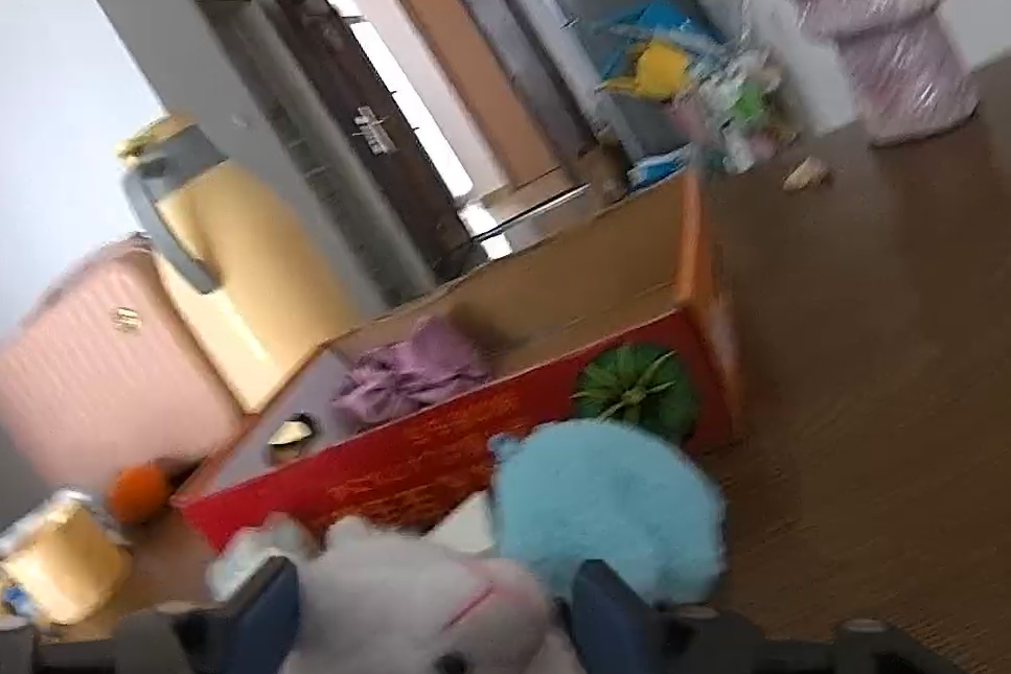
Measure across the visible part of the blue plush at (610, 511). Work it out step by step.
Real span ≈ 8.5 cm
Endpoints: (492, 500), (725, 523)
Span in the image = sqrt((725 - 492)^2 + (523 - 500)^2) = 234 px
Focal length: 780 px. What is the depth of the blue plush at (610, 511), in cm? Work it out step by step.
Distance from the camera = focal length * real span / span in the image = 780 * 8.5 / 234 = 28.3 cm
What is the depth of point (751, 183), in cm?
63.7
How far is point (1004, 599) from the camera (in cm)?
17.7
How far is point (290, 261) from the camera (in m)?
0.665
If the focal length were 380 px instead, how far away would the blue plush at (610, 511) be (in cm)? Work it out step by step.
Distance from the camera = focal length * real span / span in the image = 380 * 8.5 / 234 = 13.8 cm
